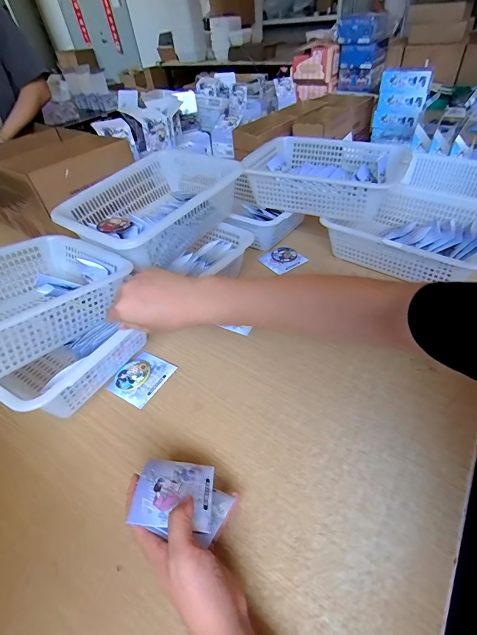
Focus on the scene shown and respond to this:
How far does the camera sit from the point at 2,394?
0.461 metres

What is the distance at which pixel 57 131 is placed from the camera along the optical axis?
3.450ft

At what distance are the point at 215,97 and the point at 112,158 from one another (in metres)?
0.914

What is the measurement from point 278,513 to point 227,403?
0.170m

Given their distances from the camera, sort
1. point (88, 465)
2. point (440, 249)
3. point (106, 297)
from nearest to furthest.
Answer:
point (88, 465), point (106, 297), point (440, 249)

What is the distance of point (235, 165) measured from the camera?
69.9 cm

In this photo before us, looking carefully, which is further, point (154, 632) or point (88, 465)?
point (88, 465)

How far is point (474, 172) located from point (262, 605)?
1.171 metres

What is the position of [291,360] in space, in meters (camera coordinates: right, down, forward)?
(0.093, 0.074, 0.568)

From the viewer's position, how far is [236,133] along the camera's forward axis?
3.269ft

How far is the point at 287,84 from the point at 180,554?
199.9 cm

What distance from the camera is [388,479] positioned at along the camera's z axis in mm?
429

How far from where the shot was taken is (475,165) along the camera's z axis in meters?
0.948

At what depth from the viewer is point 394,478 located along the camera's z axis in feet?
1.412

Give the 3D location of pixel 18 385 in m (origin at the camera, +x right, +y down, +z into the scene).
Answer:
(-0.376, 0.116, 0.576)

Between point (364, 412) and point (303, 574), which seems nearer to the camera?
point (303, 574)

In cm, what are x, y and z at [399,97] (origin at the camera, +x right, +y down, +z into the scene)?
(56.9, -77.6, 112.4)

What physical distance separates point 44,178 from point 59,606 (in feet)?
2.535

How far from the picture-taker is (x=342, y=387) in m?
0.529

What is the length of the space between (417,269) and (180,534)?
0.625 meters

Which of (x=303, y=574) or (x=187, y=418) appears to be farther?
(x=187, y=418)

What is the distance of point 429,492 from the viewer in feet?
1.360

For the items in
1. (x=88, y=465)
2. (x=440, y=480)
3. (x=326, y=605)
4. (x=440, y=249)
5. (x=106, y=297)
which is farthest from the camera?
(x=440, y=249)
